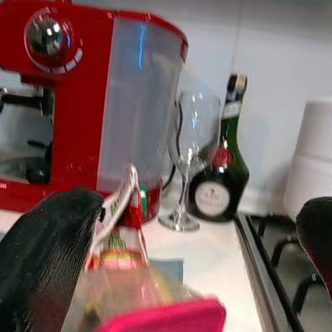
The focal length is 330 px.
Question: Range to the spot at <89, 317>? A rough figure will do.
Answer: Roughly 15 centimetres

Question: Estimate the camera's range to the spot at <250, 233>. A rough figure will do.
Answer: Roughly 48 centimetres

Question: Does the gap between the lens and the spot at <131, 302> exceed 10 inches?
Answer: No

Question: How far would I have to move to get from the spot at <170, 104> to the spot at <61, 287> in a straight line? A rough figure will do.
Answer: Roughly 42 centimetres

